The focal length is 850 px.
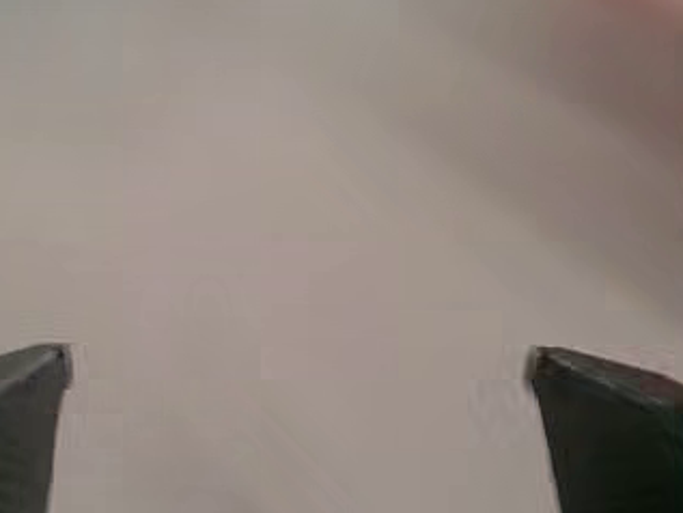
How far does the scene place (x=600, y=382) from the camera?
8.6 cm

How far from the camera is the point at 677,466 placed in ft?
0.231

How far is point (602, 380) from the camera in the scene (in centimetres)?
8.5

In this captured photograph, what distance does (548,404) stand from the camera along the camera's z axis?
0.097m

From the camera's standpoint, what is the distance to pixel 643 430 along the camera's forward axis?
0.076 metres

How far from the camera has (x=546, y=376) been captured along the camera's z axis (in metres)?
0.099

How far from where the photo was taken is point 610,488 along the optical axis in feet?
0.268
